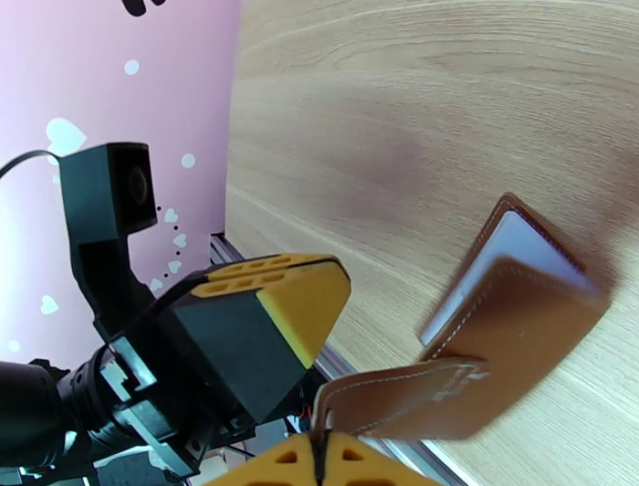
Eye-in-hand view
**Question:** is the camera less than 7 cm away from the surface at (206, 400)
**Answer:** No

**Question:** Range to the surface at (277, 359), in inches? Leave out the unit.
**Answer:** 5.6

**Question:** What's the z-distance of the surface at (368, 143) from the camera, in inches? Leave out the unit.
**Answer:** 10.4

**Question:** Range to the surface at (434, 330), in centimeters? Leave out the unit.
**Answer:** 22.7

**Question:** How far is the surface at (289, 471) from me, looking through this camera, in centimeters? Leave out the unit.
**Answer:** 6.9

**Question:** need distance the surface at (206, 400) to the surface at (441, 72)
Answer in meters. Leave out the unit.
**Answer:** 0.210

